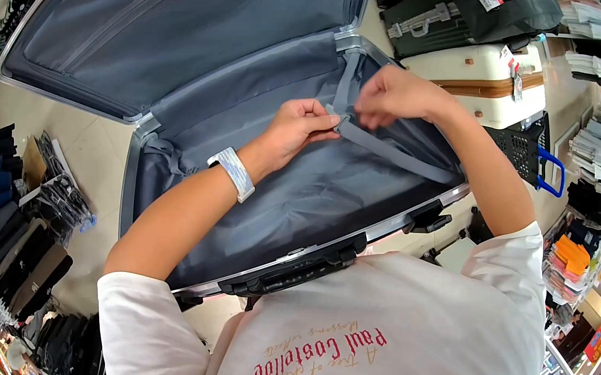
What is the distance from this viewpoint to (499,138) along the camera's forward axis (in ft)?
3.979

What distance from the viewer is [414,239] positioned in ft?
5.469

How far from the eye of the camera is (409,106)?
237mm

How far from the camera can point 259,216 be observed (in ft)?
1.470

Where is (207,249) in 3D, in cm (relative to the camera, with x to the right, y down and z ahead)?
(-19.0, 12.7, 44.6)

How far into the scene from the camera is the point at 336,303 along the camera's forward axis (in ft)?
0.915

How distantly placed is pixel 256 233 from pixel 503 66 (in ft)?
3.052

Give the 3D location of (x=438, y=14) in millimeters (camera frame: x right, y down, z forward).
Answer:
(534, -668, 613)

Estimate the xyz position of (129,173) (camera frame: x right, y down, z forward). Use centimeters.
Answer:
(-38.4, -3.1, 43.3)

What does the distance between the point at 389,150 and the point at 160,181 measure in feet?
1.668

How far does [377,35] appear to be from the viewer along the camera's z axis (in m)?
1.100

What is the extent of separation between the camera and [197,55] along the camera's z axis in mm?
397

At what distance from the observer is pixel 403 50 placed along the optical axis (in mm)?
1008

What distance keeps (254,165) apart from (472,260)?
0.310 metres

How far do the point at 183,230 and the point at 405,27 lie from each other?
1.258m

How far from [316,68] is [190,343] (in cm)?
58.7

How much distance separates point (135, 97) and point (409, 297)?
0.636 metres

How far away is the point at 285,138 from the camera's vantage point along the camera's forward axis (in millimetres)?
293
